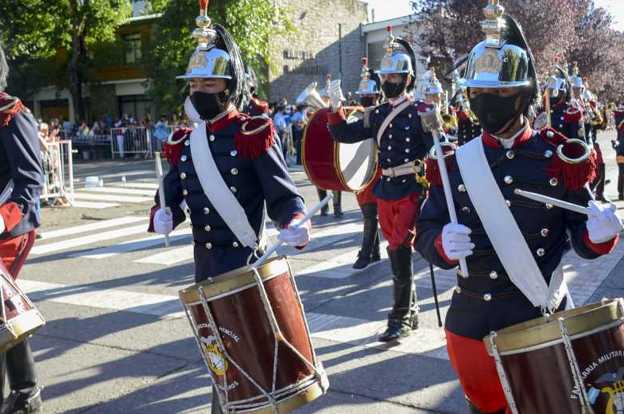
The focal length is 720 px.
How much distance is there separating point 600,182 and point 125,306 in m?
9.04

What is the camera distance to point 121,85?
3960cm

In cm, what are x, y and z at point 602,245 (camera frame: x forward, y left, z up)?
(280, -112, -15)

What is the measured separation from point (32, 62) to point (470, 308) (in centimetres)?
3787

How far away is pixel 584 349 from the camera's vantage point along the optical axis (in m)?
2.33

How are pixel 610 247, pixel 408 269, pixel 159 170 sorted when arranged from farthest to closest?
pixel 408 269 > pixel 159 170 > pixel 610 247

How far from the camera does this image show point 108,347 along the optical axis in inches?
234

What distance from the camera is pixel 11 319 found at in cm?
373

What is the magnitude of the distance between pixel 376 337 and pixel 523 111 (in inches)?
132

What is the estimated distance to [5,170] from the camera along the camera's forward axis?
14.6 feet

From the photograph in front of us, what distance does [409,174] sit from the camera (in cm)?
604

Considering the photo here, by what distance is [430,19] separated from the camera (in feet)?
99.3

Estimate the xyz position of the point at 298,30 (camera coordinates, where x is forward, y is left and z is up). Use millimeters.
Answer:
(36053, 679, 8794)

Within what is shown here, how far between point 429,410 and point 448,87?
24.2m

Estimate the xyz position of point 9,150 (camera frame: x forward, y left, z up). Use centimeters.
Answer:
(433, 183, 34)

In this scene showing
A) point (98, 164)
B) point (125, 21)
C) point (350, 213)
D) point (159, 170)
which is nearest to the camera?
point (159, 170)

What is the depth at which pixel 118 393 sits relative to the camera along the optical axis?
495 cm

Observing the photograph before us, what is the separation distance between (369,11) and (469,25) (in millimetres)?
13378

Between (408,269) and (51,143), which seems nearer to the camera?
(408,269)

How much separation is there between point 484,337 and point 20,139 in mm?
3027

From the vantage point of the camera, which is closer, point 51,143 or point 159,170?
point 159,170

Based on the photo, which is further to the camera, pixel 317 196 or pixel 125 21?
pixel 125 21

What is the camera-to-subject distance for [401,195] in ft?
19.8
